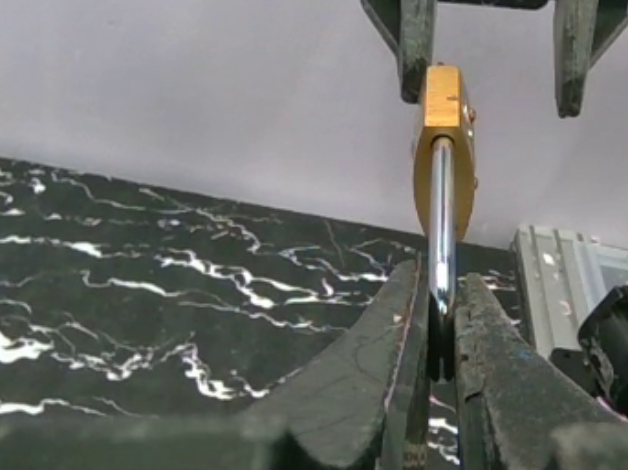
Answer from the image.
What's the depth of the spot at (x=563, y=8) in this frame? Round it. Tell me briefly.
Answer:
The spot at (x=563, y=8) is at a depth of 19 cm.
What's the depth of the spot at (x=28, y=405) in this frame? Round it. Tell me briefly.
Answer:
The spot at (x=28, y=405) is at a depth of 62 cm.
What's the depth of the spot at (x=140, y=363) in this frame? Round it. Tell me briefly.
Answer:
The spot at (x=140, y=363) is at a depth of 65 cm.
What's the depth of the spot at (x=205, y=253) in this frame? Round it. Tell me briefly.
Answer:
The spot at (x=205, y=253) is at a depth of 77 cm.
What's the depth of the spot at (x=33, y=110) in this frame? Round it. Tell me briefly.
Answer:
The spot at (x=33, y=110) is at a depth of 83 cm.
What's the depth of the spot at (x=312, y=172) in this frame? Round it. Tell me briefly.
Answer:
The spot at (x=312, y=172) is at a depth of 84 cm.
